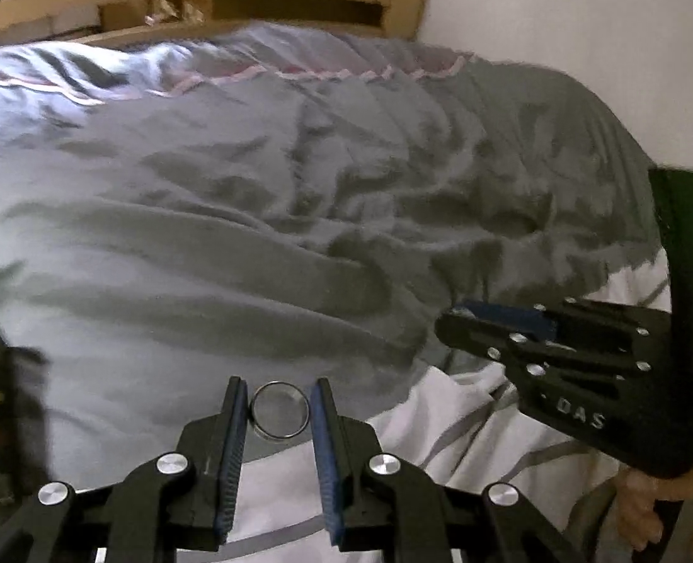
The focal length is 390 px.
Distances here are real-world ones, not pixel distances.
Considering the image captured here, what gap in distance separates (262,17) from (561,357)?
3.197ft

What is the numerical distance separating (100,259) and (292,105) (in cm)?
29.4

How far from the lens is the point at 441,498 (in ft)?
0.234

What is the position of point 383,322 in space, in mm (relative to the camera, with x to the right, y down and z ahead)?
(29, 31, 292)

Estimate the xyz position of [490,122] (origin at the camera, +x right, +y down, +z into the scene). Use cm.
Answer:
(24.5, -26.0, 57.5)

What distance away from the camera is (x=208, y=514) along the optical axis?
6.2 centimetres

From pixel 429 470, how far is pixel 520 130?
56.5cm

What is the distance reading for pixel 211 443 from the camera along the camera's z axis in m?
0.081

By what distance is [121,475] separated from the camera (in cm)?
16.4

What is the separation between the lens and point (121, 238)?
0.852ft

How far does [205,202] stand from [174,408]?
17.7cm

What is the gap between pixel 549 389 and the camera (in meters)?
0.128

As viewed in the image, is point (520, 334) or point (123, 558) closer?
point (123, 558)

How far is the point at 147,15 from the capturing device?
1.278 metres

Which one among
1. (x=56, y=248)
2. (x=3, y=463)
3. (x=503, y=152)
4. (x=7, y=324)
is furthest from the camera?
(x=503, y=152)

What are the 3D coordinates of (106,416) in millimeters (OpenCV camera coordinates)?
(-136, 78, 182)

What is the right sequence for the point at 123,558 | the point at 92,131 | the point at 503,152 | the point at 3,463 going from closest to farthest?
the point at 123,558 < the point at 3,463 < the point at 92,131 < the point at 503,152

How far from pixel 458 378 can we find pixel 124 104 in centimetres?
48.5

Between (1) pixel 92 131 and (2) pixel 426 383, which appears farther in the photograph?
(1) pixel 92 131

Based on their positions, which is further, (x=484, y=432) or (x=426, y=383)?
(x=426, y=383)

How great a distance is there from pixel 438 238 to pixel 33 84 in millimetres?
528

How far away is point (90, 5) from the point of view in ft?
1.597

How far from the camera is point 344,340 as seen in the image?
27.0cm
